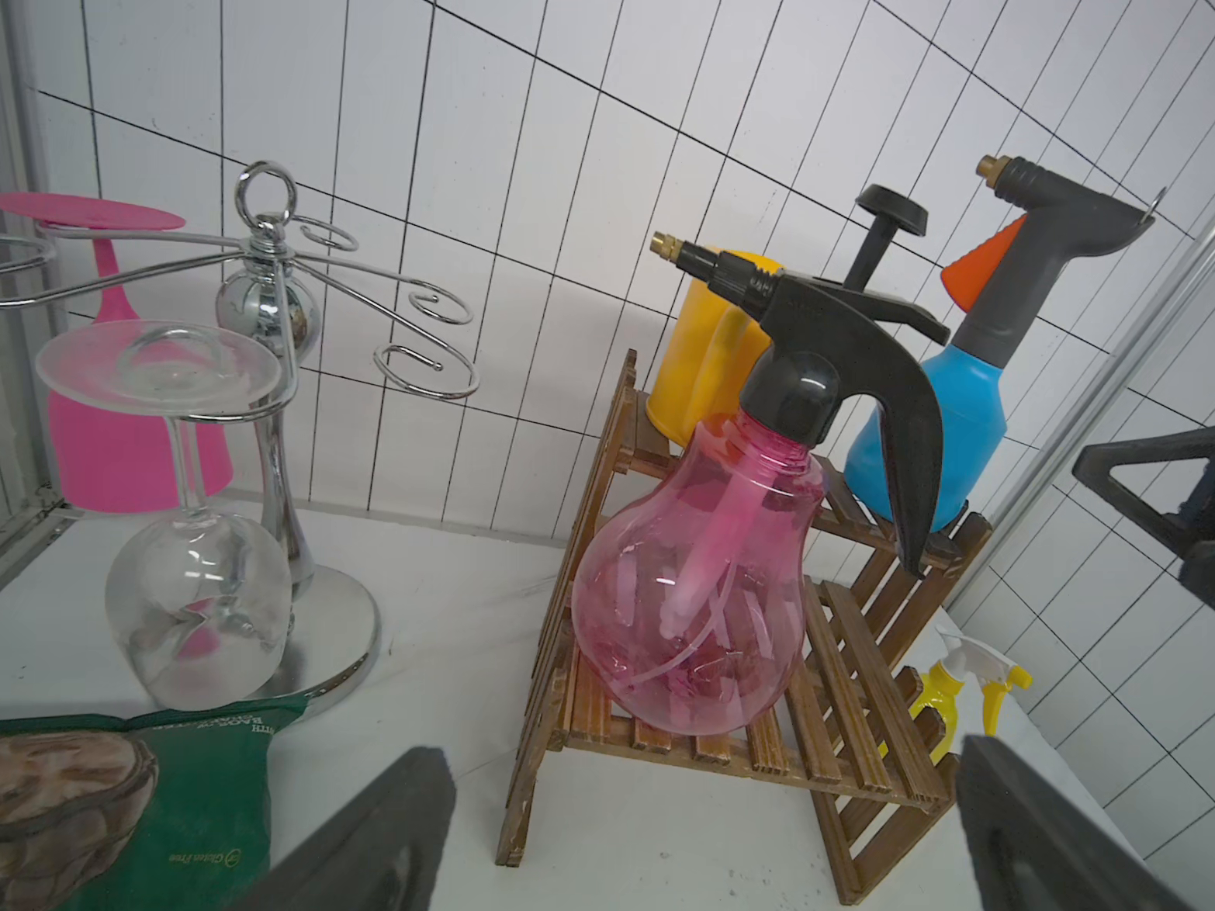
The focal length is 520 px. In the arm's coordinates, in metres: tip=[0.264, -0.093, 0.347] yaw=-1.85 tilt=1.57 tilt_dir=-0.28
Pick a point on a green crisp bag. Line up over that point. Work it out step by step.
Green crisp bag: at (84, 822)
Where the gripper would land: below the picture
Offset right in the picture ≈ -0.195 m
Offset up in the picture ≈ 0.086 m
Picture right, in the arm's axes = (cos(yaw), sin(yaw)) = (cos(-1.85), sin(-1.85)) = (-0.276, -0.961)
Picture up, in the arm's axes = (-sin(yaw), cos(yaw)) = (0.961, -0.276)
Move = offset right × picture right + offset up × picture up = -0.195 × (-0.276, -0.961) + 0.086 × (0.961, -0.276) = (0.136, 0.164) m
Target = tip + move = (0.264, -0.093) + (0.136, 0.164) = (0.400, 0.071) m
Distance to move = √(0.136² + 0.164²) = 0.213 m
Lined up before moving (within 0.02 m)? 0.213 ≥ 0.02, so no
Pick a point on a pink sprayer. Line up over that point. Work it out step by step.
Pink sprayer: at (690, 622)
Where the gripper would land: below the picture
Offset right in the picture ≈ 0.047 m
Offset up in the picture ≈ 0.152 m
Picture right, in the arm's axes = (cos(yaw), sin(yaw)) = (cos(-1.85), sin(-1.85)) = (-0.276, -0.961)
Picture up, in the arm's axes = (-sin(yaw), cos(yaw)) = (0.961, -0.276)
Move = offset right × picture right + offset up × picture up = 0.047 × (-0.276, -0.961) + 0.152 × (0.961, -0.276) = (0.133, -0.087) m
Target = tip + move = (0.264, -0.093) + (0.133, -0.087) = (0.397, -0.180) m
Distance to move = √(0.133² + (-0.087)²) = 0.159 m
Lined up before moving (within 0.02 m)? 0.159 ≥ 0.02, so no
